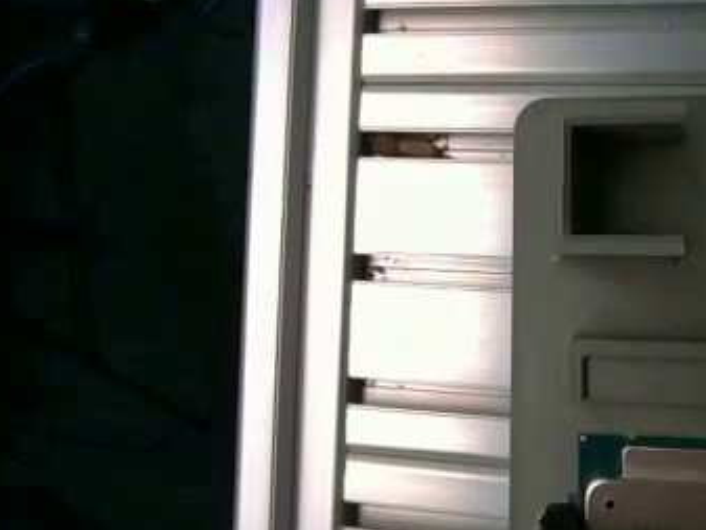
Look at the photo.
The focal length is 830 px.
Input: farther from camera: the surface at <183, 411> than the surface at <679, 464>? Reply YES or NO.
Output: YES
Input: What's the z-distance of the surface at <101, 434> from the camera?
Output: around 135 cm
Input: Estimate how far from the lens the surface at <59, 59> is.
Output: around 139 cm
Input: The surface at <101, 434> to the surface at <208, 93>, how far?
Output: around 56 cm
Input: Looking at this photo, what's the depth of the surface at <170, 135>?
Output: around 131 cm
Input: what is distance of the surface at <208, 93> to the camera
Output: around 128 cm
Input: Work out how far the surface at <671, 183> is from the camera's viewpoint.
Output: around 23 cm
